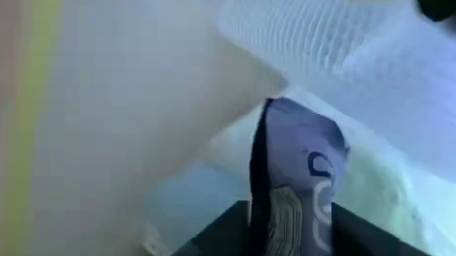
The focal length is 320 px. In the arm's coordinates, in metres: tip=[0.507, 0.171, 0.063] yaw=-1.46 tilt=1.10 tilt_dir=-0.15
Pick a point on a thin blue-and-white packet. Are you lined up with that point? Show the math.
Thin blue-and-white packet: pixel (294, 222)
Where the gripper would land if lowered straight down: (295, 219)
Offset right in the picture ≈ -0.012 m
Offset up in the picture ≈ -0.013 m
Picture right, in the arm's axes = (cos(yaw), sin(yaw)) = (cos(-1.46), sin(-1.46)) = (0.111, -0.994)
Picture up, in the arm's axes = (-sin(yaw), cos(yaw)) = (0.994, 0.111)
Move = offset right * picture right + offset up * picture up = -0.012 * (0.111, -0.994) + (-0.013) * (0.994, 0.111) = (-0.014, 0.010) m
Target = tip + move = (0.507, 0.171) + (-0.014, 0.010) = (0.493, 0.181) m
Length of the move = sqrt((-0.014)^2 + 0.010^2) = 0.017 m
Lined up (within 0.02 m)? 0.017 < 0.02, so yes
